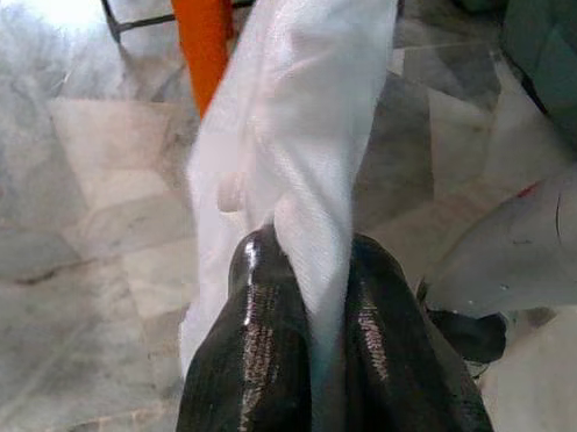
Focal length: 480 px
- Camera-to-surface at column 304, row 258 range?
[1] 0.071 m
[2] 0.046 m
- [1] 0.071 m
- What's the depth of the surface at column 92, row 94 in this frame?
[1] 4.999 m
[2] 1.158 m
[3] 10.385 m
[4] 2.406 m
- [2] 1.158 m
- Depth estimate for the surface at column 567, row 257, please.
[1] 0.163 m
[2] 0.311 m
- [2] 0.311 m
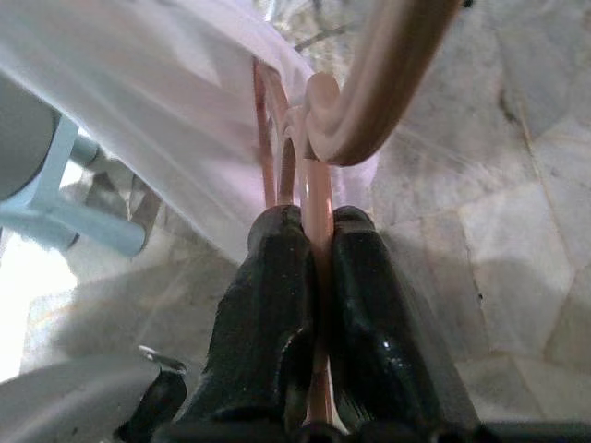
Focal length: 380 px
- Camera-to-surface at column 560, row 68 range?
[1] 1.348 m
[2] 0.759 m
- [2] 0.759 m
- What's the depth of the surface at column 49, row 276 in this frame?
[1] 0.492 m
[2] 1.381 m
[3] 0.694 m
[4] 0.979 m
- [4] 0.979 m
- Depth estimate for the surface at column 336, row 285, please.
[1] 0.102 m
[2] 0.067 m
- [2] 0.067 m
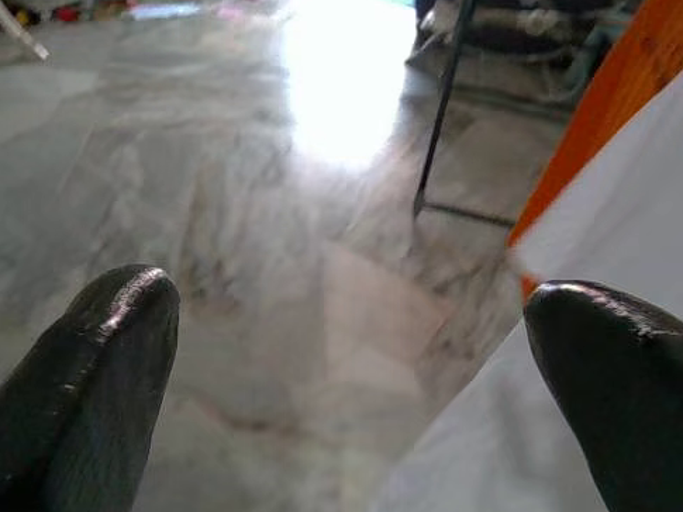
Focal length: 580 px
- Camera-to-surface at column 345, row 370 range?
[1] 0.674 m
[2] 0.451 m
[3] 1.009 m
- [3] 1.009 m
- What's the depth of the surface at column 261, row 353 in this frame?
[1] 2.563 m
[2] 1.604 m
[3] 1.004 m
- [3] 1.004 m
- Depth estimate for the surface at column 300, row 334, please.
[1] 1.053 m
[2] 1.784 m
- [1] 1.053 m
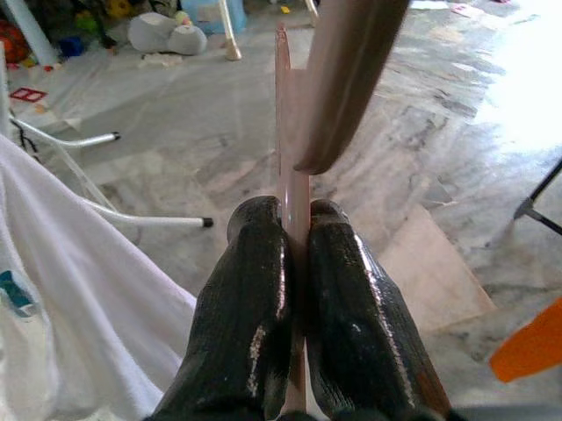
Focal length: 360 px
- Camera-to-surface at column 442, row 142 range?
[1] 1.170 m
[2] 0.773 m
[3] 0.510 m
[4] 1.771 m
- [1] 1.170 m
- What's the depth of the surface at column 373, row 39 in this frame?
[1] 0.031 m
[2] 0.060 m
- [2] 0.060 m
- Depth estimate for the surface at column 529, row 262, please.
[1] 4.130 m
[2] 0.884 m
[3] 1.911 m
[4] 0.409 m
- [2] 0.884 m
